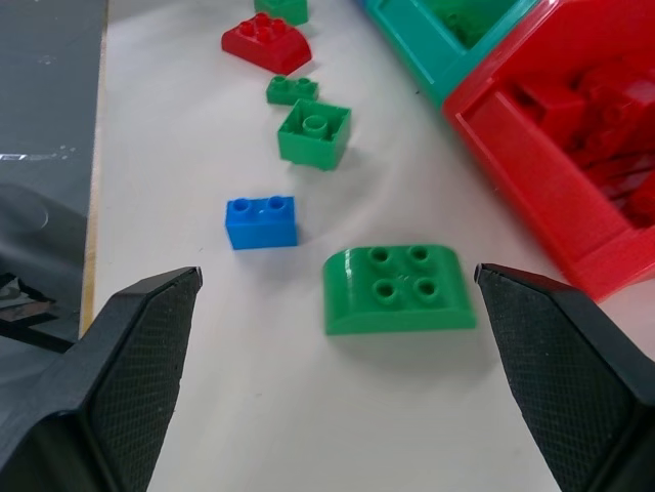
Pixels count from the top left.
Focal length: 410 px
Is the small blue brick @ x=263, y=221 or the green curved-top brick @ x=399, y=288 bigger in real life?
The green curved-top brick
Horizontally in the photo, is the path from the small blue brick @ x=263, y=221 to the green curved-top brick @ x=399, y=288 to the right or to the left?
Right
